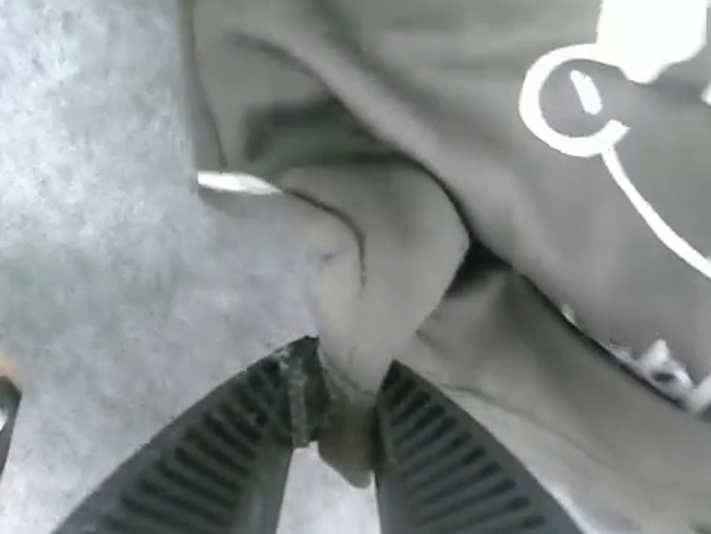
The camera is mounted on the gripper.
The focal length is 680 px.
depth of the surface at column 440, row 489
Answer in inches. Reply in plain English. The depth of the surface at column 440, row 489 is 3.7 in.
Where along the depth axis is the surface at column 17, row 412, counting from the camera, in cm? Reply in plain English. In camera coordinates, the surface at column 17, row 412 has a depth of 22.7 cm.
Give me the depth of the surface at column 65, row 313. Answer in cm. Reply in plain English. The range from the camera to the surface at column 65, row 313 is 21.4 cm.
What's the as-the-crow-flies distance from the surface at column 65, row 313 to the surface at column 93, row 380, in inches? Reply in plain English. From the surface at column 65, row 313 to the surface at column 93, row 380 it is 0.9 in.
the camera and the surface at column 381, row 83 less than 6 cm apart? no
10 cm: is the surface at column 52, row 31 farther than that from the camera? yes
